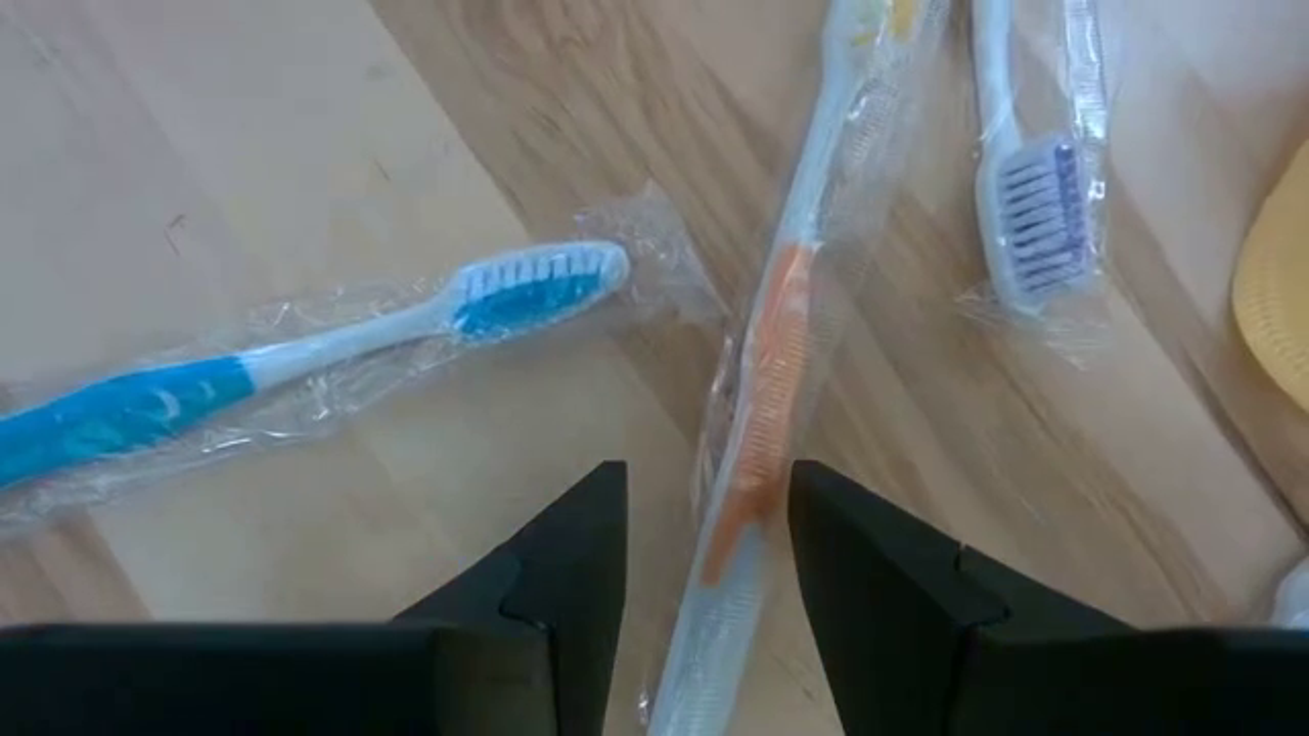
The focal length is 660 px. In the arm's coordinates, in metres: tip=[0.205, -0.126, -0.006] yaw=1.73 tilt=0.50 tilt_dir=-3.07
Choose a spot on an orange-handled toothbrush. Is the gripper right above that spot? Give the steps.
Orange-handled toothbrush: pixel (755, 409)
Going straight down, the gripper lands at: (714, 488)
Gap right in the picture ~ 0.008 m
Gap up in the picture ~ 0.014 m
Picture right, in the arm's axes = (cos(yaw), sin(yaw)) = (cos(1.73), sin(1.73)) = (-0.159, 0.987)
Picture up, in the arm's axes = (-sin(yaw), cos(yaw)) = (-0.987, -0.159)
Move = gap right * picture right + gap up * picture up = 0.008 * (-0.159, 0.987) + 0.014 * (-0.987, -0.159) = (-0.015, 0.006) m
Target = tip + move = (0.205, -0.126) + (-0.015, 0.006) = (0.190, -0.120) m
Distance to move = sqrt((-0.015)**2 + 0.006**2) = 0.016 m
Lined up (within 0.02 m)? 0.016 < 0.02, so yes
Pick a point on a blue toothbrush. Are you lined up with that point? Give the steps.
Blue toothbrush: pixel (307, 358)
Going straight down, the gripper lands at: (714, 488)
Gap right in the picture ~ -0.070 m
Gap up in the picture ~ 0.022 m
Picture right, in the arm's axes = (cos(yaw), sin(yaw)) = (cos(1.73), sin(1.73)) = (-0.159, 0.987)
Picture up, in the arm's axes = (-sin(yaw), cos(yaw)) = (-0.987, -0.159)
Move = gap right * picture right + gap up * picture up = -0.070 * (-0.159, 0.987) + 0.022 * (-0.987, -0.159) = (-0.011, -0.073) m
Target = tip + move = (0.205, -0.126) + (-0.011, -0.073) = (0.194, -0.199) m
Distance to move = sqrt((-0.011)**2 + (-0.073)**2) = 0.074 m
Lined up (within 0.02 m)? 0.074 >= 0.02, so no
